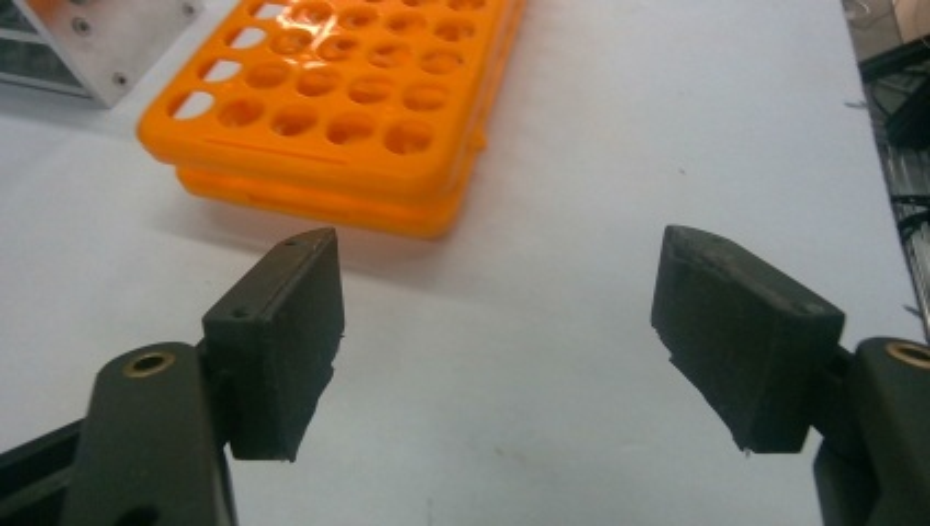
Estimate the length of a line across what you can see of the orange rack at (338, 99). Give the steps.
Actual size ≈ 12.8 cm
Edges: (181, 68), (486, 122)
Size in the image = √((486 - 181)² + (122 - 68)²) = 310 px
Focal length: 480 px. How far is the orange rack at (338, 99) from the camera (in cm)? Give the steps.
Depth = focal length · actual size / size in the image = 480 · 12.8 / 310 = 19.8 cm
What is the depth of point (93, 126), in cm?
25.3
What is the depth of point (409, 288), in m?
0.194
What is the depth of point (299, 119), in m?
0.179
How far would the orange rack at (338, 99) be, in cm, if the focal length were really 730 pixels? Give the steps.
Depth = focal length · actual size / size in the image = 730 · 12.8 / 310 = 30.1 cm
